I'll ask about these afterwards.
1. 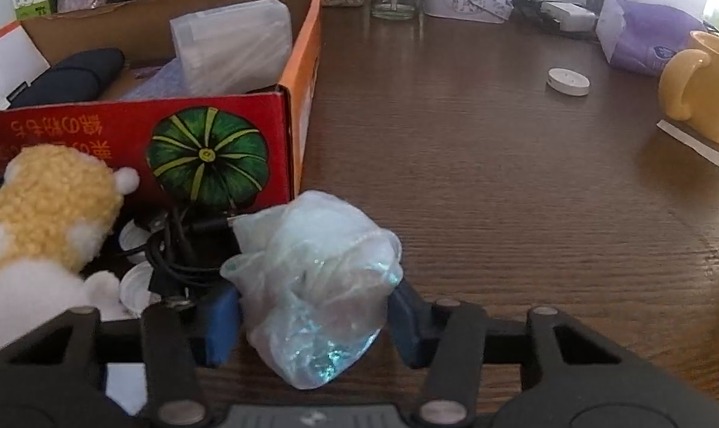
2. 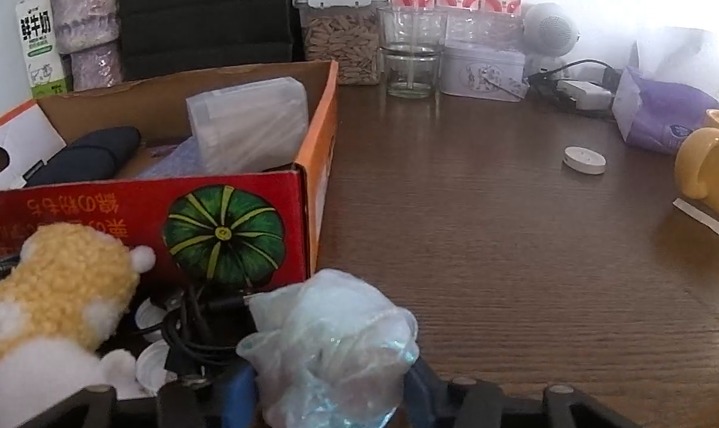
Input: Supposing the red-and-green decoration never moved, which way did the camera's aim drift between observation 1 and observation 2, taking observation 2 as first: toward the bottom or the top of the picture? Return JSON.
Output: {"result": "the bottom"}
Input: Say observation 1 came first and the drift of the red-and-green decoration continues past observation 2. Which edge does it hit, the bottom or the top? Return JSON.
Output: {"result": "the bottom"}
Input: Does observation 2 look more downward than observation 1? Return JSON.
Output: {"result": "no"}
